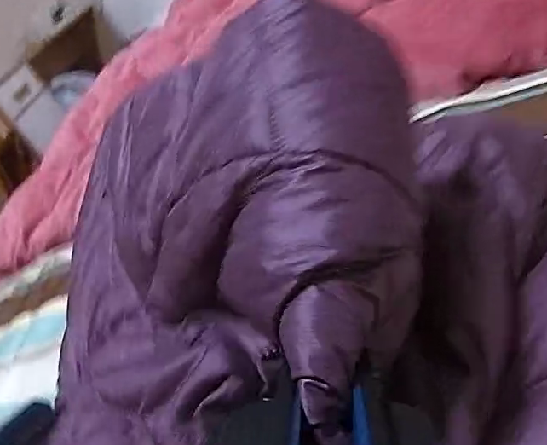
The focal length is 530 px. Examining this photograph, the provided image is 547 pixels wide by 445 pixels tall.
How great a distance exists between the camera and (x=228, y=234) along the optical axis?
12.8cm

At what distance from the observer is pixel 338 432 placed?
0.326 feet

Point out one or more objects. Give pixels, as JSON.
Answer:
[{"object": "jacket", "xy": [240, 211]}]

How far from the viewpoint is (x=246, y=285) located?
0.392ft

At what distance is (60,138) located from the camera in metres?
1.011

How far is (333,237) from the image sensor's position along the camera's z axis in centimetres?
11.2

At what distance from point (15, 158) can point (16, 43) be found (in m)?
0.993

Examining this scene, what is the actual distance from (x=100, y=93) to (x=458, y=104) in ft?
2.842

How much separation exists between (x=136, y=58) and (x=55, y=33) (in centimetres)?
168.5

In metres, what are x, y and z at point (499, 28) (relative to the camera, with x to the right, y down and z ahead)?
(0.229, -0.203, 0.480)

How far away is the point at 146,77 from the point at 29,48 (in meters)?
1.947

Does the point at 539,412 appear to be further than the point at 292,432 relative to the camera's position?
Yes

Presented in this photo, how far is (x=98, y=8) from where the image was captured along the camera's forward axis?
2469 mm

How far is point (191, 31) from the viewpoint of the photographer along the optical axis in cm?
106.9

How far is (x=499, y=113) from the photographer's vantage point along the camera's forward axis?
1.097 ft

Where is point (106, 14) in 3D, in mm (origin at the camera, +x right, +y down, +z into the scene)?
(-874, -1060, 2459)

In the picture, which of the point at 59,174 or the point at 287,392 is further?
the point at 59,174

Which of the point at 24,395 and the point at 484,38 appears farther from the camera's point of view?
the point at 484,38
